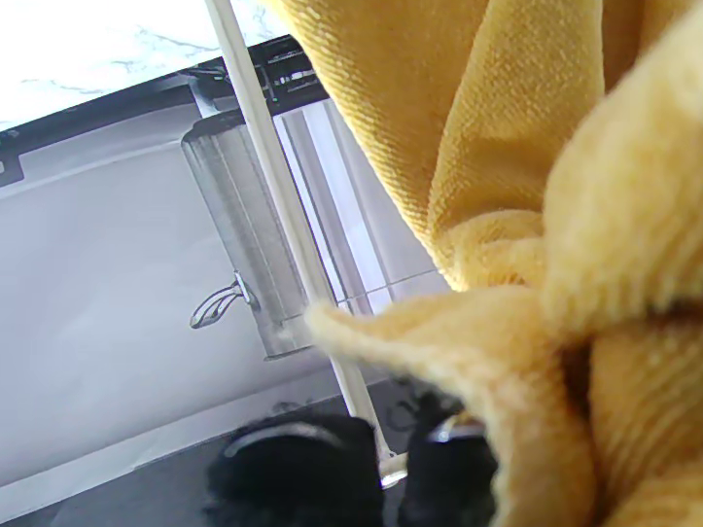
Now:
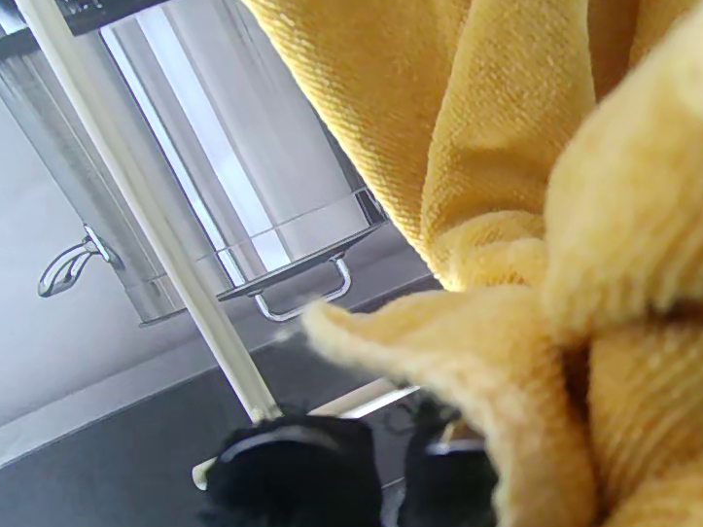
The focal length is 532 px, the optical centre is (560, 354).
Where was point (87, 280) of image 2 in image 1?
[229, 317]
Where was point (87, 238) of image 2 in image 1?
[235, 283]
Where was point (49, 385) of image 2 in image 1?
[184, 403]
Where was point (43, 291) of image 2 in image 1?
[194, 323]
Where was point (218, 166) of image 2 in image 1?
[348, 231]
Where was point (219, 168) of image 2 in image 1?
[349, 233]
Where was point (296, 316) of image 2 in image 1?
hidden
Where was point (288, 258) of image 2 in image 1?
hidden
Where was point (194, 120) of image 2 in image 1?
[335, 192]
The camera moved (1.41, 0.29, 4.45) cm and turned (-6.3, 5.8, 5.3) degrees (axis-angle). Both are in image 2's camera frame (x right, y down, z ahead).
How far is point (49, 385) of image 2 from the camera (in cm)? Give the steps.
In image 1: (184, 403)
Lens distortion: too large to triangulate
Depth ~ 45.6 cm
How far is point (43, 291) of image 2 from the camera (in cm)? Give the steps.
In image 1: (194, 323)
Lens distortion: too large to triangulate
Depth ~ 44.4 cm
